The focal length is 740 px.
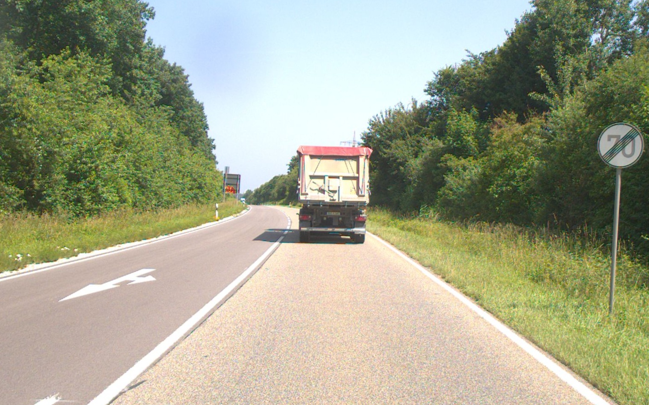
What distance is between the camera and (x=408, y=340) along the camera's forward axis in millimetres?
8239

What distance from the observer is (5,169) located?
81.5ft

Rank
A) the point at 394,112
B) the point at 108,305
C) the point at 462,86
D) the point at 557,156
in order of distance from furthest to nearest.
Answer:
the point at 394,112, the point at 462,86, the point at 557,156, the point at 108,305

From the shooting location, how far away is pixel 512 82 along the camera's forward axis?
1858 inches

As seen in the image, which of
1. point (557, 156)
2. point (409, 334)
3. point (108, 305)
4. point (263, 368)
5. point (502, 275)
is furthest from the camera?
point (557, 156)

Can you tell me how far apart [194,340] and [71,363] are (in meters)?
1.54

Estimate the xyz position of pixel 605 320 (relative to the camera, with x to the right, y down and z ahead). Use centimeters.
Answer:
(366, 147, 958)

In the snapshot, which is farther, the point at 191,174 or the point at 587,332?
the point at 191,174

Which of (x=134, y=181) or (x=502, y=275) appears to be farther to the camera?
(x=134, y=181)

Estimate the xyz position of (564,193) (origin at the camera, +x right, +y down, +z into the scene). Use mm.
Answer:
(7845, -281, 23973)

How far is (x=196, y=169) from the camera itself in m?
69.5

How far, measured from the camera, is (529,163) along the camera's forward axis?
1108 inches

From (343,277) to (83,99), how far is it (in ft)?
96.9

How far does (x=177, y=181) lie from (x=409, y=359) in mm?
52713

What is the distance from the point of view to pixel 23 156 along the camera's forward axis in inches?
1102

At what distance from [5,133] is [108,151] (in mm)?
12295

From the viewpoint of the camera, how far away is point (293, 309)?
10634mm

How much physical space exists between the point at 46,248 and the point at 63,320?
33.7 ft

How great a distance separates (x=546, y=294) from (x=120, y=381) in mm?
8238

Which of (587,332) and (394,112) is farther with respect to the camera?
(394,112)

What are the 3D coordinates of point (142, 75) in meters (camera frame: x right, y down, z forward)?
(-18.57, -12.34, 76.16)

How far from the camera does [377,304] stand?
11219 mm

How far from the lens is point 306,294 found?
39.9ft
